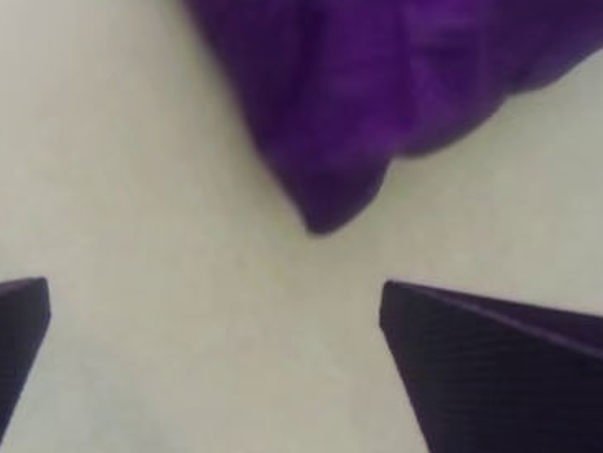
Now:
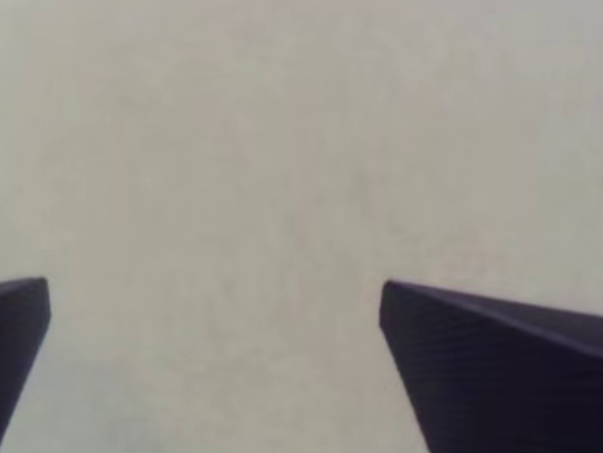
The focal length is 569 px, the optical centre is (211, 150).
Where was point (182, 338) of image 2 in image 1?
[185, 327]
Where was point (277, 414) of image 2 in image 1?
[283, 407]
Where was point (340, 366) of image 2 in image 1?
[349, 358]
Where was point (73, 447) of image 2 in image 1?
[68, 439]
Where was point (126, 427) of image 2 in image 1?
[124, 419]
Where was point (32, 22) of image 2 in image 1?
out of view
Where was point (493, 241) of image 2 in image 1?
[508, 231]
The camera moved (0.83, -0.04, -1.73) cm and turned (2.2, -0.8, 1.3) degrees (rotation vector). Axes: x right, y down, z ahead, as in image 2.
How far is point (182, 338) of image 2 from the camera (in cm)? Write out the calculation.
In image 1: (185, 327)
Lens distortion: too large to triangulate
Depth by eye ≈ 28.2 cm
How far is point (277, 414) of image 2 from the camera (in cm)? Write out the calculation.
In image 1: (283, 407)
Lens distortion: too large to triangulate
Depth by eye ≈ 29.2 cm
